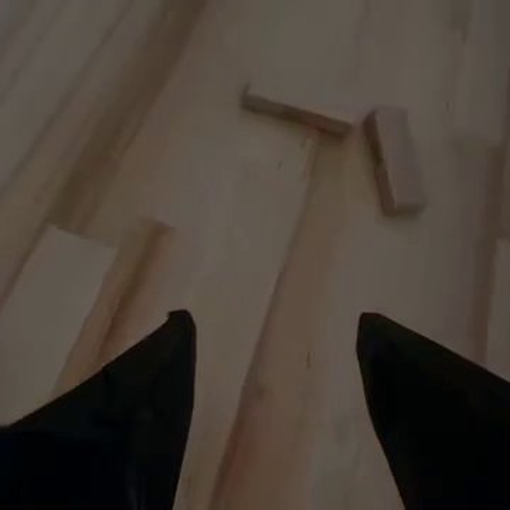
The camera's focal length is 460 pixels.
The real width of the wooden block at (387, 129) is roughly 2.9 centimeters.
